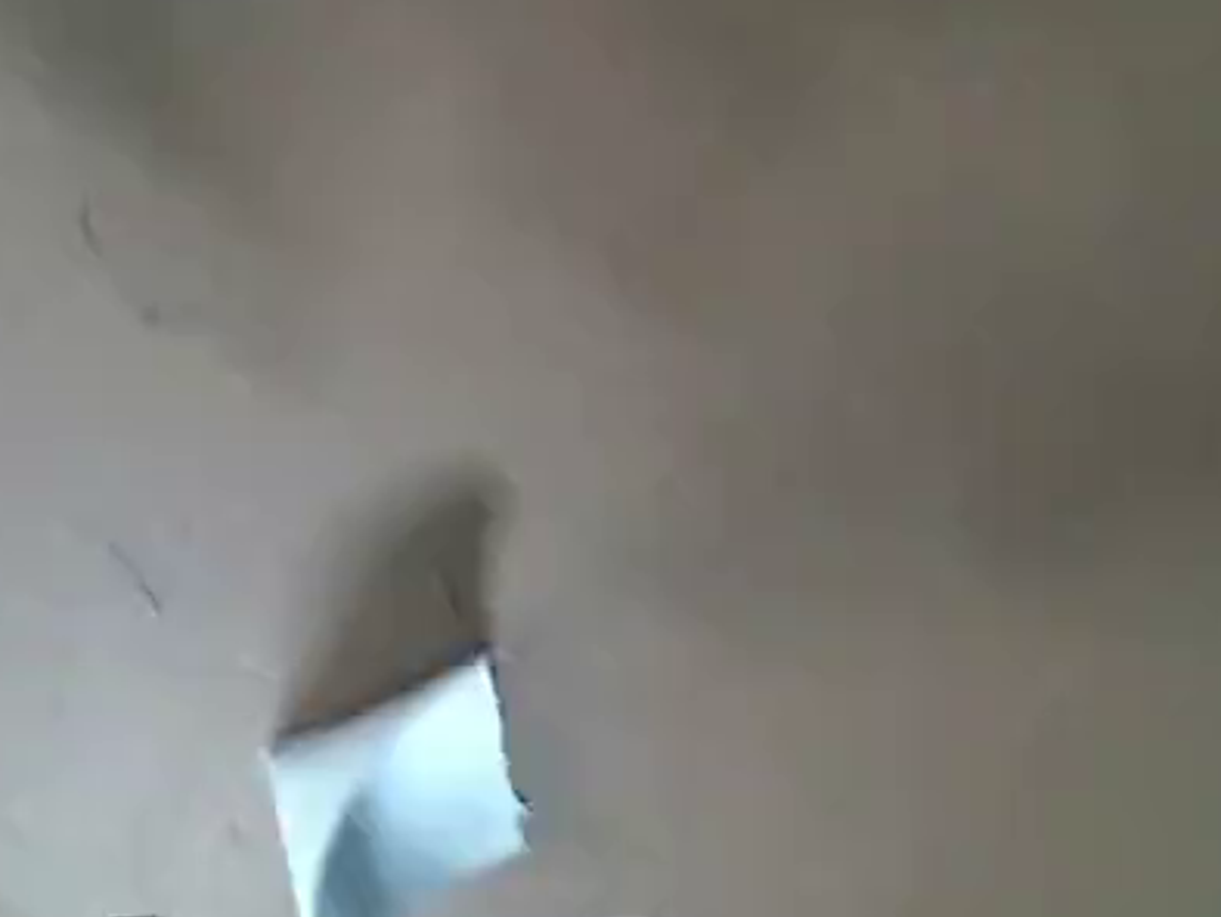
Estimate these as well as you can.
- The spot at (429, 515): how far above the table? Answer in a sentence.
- Its height is 0.0 cm.
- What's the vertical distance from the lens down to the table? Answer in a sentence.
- It's 19.5 cm up.
